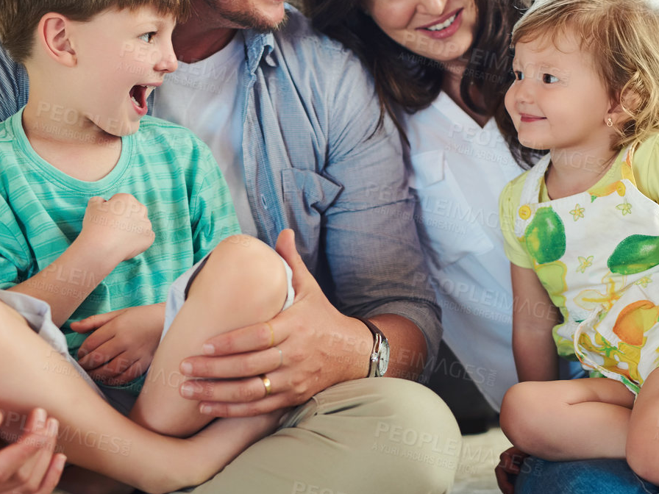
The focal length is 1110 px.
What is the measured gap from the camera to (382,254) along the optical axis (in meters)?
1.36

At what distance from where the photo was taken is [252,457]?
42.9 inches

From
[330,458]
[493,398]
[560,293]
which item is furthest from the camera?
[493,398]

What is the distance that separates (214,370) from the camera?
41.6 inches

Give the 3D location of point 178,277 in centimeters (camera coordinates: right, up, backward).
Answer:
(-16, -3, -119)

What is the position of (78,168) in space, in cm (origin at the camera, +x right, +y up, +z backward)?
(-26, 8, -119)

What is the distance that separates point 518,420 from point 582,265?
0.61 ft

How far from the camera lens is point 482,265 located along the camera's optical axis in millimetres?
1455

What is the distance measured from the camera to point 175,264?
1220 mm

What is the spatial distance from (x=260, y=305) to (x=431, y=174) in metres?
0.44

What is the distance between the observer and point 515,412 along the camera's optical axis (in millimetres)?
1193

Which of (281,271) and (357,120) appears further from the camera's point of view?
(357,120)

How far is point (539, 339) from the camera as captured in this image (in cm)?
131

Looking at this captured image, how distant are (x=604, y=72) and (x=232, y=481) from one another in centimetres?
59

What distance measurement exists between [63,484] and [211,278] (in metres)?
0.25

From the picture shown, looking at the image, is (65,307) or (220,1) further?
(220,1)

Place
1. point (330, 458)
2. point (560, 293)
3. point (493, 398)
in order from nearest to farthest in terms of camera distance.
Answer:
point (330, 458)
point (560, 293)
point (493, 398)

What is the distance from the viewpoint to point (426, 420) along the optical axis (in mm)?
1086

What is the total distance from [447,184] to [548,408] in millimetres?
369

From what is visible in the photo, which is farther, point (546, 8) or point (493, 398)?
point (493, 398)

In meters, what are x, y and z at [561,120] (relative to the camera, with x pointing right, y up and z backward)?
(0.26, 0.14, -1.20)

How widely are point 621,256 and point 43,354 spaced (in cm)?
61

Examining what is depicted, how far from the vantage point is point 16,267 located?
1.16 metres
